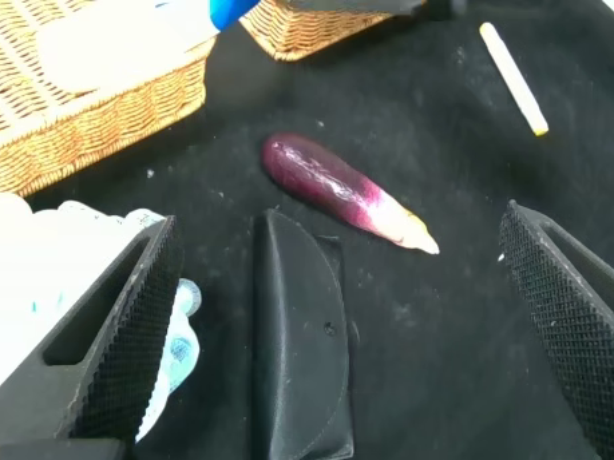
- real length of the purple eggplant: 16.5 cm
- the white marker at (526, 102)-the purple eggplant closer to camera: The purple eggplant
- width (the purple eggplant): 3.9 cm
- straight-line distance the white marker at (526, 102) to the purple eggplant at (307, 169): 30.5 cm
